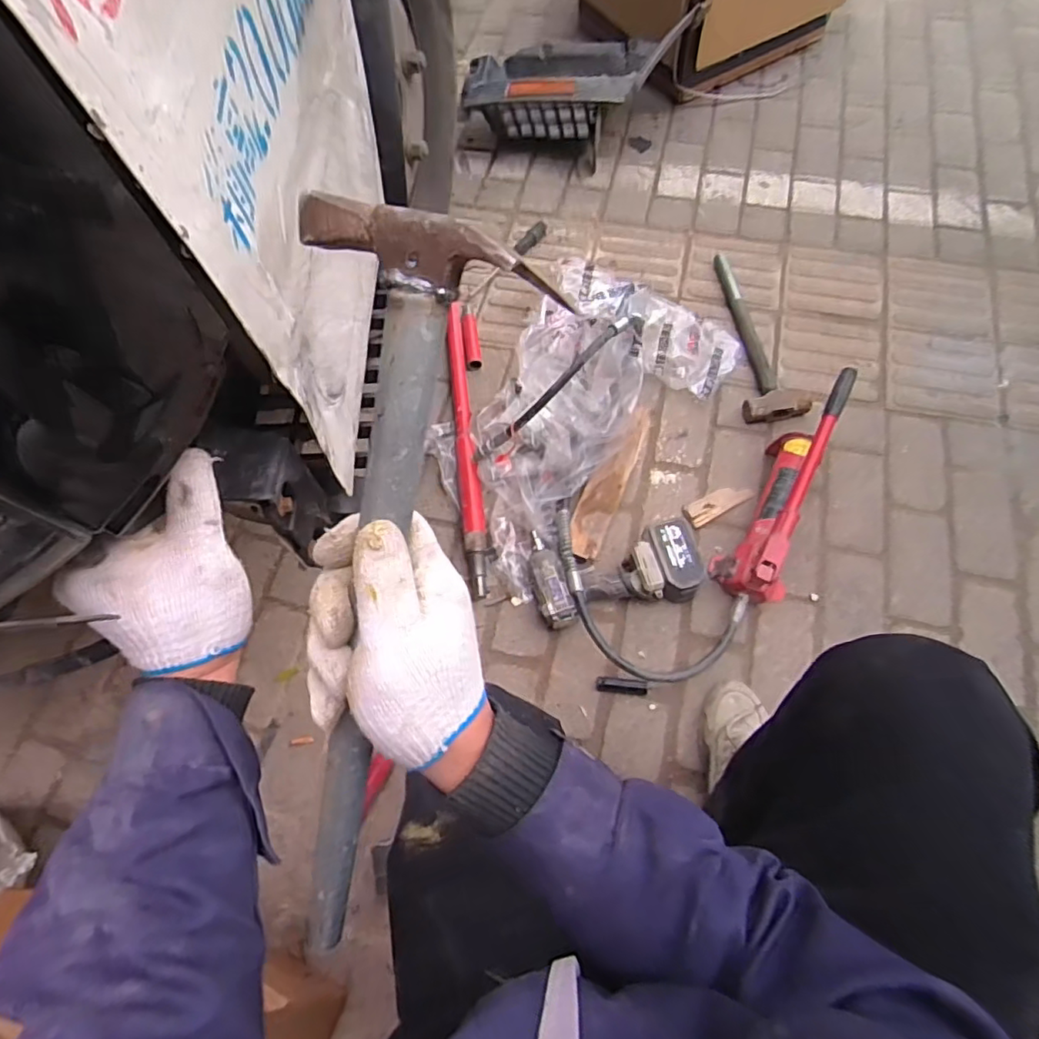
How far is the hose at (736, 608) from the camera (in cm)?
90.5
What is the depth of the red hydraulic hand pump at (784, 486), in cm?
92.4
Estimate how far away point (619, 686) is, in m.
0.877
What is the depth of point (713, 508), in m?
0.981
